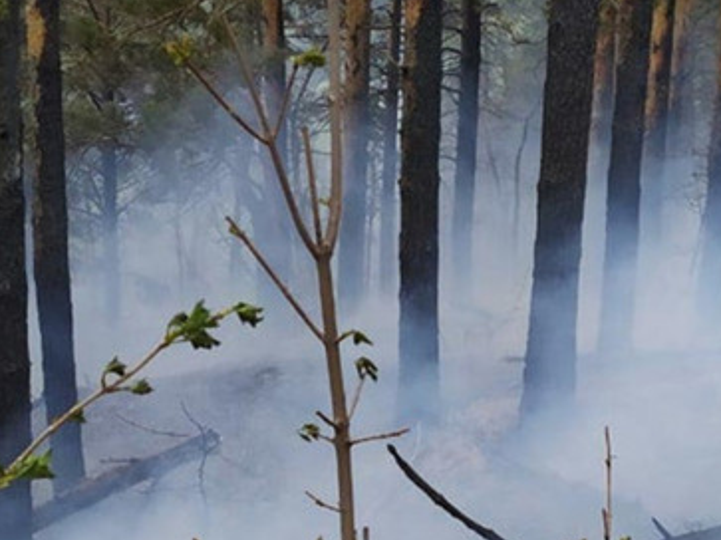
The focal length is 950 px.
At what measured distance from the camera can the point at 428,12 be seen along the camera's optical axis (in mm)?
10695

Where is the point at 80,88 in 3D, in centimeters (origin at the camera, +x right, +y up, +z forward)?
(-601, 389, 2081)

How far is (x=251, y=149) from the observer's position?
77.8 feet

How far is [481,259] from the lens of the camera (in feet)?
97.9

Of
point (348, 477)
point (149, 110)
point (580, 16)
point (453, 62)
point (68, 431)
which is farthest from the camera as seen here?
point (453, 62)

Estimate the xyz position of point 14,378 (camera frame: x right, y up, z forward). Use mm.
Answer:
(-2943, -928, 8168)

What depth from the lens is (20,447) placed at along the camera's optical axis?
26.5 ft

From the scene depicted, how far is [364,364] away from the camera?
1702mm

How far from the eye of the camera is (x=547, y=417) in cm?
1018

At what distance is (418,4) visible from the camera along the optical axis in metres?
10.7

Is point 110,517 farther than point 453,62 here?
No

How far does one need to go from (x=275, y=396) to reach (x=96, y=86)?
10.6m

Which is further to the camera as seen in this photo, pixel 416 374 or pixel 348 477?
pixel 416 374

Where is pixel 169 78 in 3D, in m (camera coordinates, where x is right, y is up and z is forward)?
(-3.76, 3.78, 19.11)

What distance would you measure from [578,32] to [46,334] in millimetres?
6592

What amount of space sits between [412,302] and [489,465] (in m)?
2.22

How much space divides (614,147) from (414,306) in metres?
3.52

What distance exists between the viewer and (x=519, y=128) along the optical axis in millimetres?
42246

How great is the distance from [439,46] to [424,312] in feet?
10.2

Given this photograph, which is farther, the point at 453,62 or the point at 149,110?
the point at 453,62

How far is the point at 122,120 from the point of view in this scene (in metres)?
20.8

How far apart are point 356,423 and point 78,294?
77.0 ft

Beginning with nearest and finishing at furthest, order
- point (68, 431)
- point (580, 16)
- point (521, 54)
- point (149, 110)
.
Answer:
point (580, 16)
point (68, 431)
point (149, 110)
point (521, 54)
